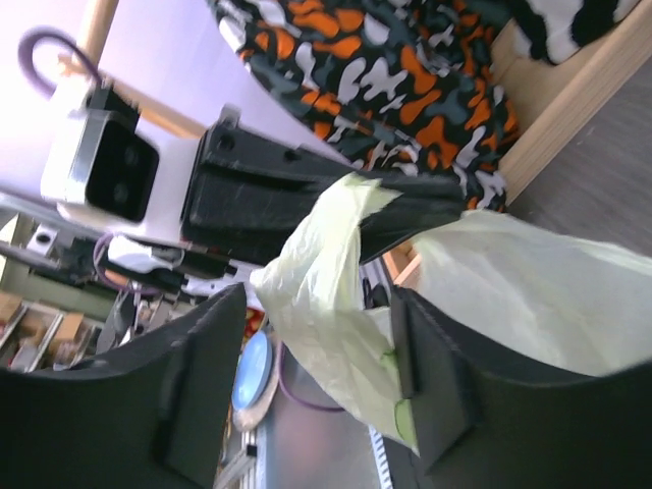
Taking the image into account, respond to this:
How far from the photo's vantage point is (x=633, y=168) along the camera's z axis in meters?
0.424

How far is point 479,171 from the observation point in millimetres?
507

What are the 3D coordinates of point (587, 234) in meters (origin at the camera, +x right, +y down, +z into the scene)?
(0.288, -0.010, 0.438)

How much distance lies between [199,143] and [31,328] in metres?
4.450

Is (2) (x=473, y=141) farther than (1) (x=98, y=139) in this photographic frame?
Yes

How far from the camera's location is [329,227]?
14.9 centimetres

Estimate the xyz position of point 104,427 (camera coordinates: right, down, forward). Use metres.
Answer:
(-0.035, 0.029, 0.061)

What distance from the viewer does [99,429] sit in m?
0.060

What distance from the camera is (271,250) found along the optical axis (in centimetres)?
20.9

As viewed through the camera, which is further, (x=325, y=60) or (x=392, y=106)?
(x=392, y=106)

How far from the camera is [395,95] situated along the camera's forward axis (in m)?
0.427

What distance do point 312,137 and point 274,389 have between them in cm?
58.5

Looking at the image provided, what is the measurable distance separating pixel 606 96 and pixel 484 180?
18.0cm

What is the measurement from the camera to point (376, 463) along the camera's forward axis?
1.880 ft

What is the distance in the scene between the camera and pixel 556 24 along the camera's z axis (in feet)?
1.703

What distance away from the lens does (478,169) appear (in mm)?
517

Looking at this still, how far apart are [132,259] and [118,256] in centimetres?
1.7

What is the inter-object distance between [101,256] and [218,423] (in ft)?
1.529

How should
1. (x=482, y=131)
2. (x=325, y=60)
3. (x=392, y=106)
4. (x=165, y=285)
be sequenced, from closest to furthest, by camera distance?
(x=325, y=60) < (x=392, y=106) < (x=482, y=131) < (x=165, y=285)

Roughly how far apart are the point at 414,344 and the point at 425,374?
0.039ft

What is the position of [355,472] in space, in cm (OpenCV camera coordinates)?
(4.2, 34.8, 60.4)

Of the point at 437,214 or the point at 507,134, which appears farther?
the point at 507,134

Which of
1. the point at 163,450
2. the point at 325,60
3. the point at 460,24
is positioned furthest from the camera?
the point at 460,24
